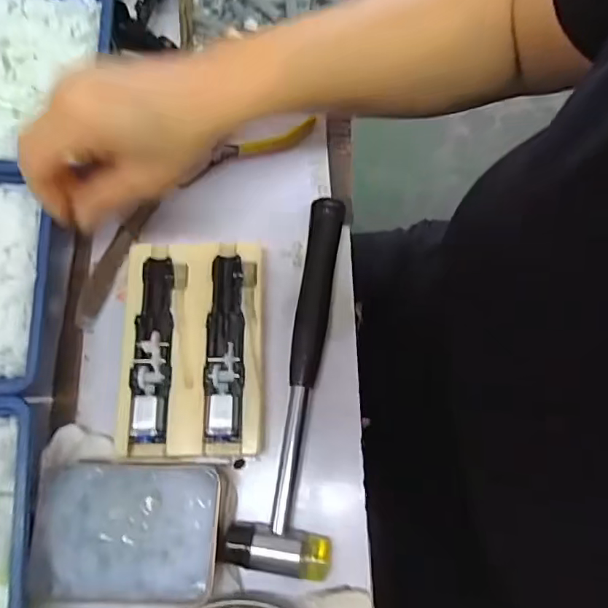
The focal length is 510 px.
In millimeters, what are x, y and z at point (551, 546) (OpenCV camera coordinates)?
(177, 173, 363)

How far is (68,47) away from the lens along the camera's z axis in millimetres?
343

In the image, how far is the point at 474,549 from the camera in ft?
1.21

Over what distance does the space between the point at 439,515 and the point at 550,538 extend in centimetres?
7.7

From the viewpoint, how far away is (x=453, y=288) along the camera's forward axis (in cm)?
45.8

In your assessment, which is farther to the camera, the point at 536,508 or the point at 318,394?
the point at 536,508

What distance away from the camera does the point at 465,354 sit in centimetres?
45.0

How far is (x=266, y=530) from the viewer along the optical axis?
29.5 cm

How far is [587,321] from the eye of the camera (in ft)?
1.40

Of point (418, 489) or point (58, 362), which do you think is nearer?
point (58, 362)

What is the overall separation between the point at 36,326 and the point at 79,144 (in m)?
0.11

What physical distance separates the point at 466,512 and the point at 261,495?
0.18 meters

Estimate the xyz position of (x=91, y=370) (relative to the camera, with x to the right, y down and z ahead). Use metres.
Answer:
(-0.144, 0.045, 0.341)

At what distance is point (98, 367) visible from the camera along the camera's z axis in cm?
34.2

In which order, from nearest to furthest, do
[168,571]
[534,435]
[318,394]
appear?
[168,571] → [318,394] → [534,435]

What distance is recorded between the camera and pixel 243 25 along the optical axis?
1.288ft

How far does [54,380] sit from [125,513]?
101 millimetres

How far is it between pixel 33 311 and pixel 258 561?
0.20m

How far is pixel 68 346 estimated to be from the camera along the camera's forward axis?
0.35 m

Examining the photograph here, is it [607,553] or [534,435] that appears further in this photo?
[534,435]

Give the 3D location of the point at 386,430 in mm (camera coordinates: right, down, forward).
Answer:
(70, 108, 432)

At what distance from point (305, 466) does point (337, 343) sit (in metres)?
0.08

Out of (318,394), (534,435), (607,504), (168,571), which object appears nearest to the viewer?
(168,571)
